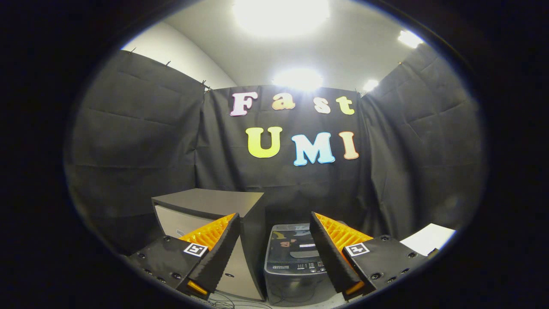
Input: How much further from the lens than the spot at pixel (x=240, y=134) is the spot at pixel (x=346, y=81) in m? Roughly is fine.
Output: about 1.19 m
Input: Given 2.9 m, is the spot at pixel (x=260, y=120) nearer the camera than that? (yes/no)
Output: yes
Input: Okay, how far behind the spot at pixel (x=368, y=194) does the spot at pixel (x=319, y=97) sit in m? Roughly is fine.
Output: about 0.24 m
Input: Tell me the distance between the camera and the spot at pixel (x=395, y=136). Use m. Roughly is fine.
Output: about 0.89 m
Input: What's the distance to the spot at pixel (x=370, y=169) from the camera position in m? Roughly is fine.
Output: about 1.05 m
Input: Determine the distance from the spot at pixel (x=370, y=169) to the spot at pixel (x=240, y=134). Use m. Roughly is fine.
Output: about 1.22 m
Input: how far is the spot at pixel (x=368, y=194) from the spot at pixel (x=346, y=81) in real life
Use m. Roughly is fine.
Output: about 2.81 m
